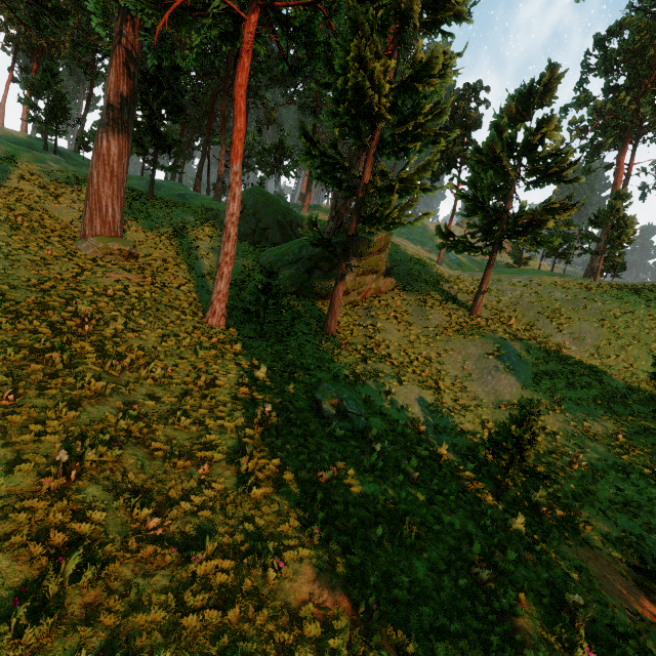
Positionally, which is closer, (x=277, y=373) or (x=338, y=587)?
(x=338, y=587)

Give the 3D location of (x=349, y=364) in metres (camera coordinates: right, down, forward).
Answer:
(1.03, 1.79, 16.09)

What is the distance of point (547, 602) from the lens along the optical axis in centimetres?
750

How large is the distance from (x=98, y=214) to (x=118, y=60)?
7.75m

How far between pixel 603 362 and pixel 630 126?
33610 mm

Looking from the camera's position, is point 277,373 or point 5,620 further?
point 277,373

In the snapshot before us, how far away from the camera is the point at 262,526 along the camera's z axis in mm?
6766

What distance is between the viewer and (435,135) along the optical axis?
53.3 ft

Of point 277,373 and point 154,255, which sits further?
point 154,255

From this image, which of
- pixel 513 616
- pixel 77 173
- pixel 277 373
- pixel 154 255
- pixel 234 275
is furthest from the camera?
pixel 77 173

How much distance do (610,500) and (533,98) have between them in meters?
23.6

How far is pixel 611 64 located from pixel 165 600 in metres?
60.8

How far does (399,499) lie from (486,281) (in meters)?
20.0

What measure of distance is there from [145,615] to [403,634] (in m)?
4.26

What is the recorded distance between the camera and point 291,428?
988 centimetres

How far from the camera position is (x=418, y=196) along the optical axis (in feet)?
52.4

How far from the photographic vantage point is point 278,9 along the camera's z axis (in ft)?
55.0

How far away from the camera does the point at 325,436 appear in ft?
33.9

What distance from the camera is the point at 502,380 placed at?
1727 cm

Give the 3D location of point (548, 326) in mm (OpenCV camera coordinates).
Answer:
(18214, -127, 27047)

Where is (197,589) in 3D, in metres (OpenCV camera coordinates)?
(-2.16, 4.34, 5.43)

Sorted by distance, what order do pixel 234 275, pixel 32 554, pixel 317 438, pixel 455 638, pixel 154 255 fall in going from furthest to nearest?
pixel 234 275 → pixel 154 255 → pixel 317 438 → pixel 455 638 → pixel 32 554

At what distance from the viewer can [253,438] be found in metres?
9.24
